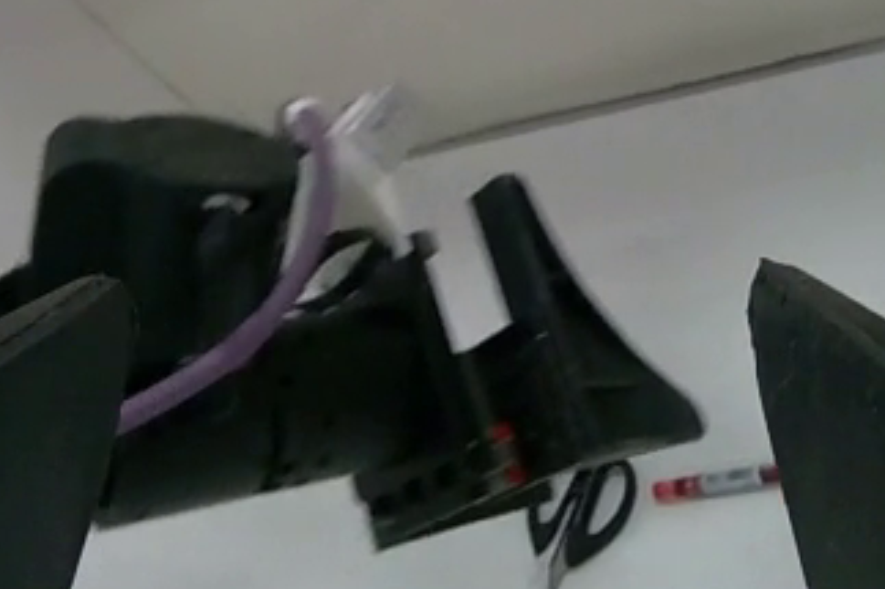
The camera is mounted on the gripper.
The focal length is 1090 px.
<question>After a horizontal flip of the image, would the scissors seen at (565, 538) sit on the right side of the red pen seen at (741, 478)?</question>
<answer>yes</answer>
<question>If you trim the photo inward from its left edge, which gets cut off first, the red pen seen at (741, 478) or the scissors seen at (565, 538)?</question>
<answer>the scissors</answer>
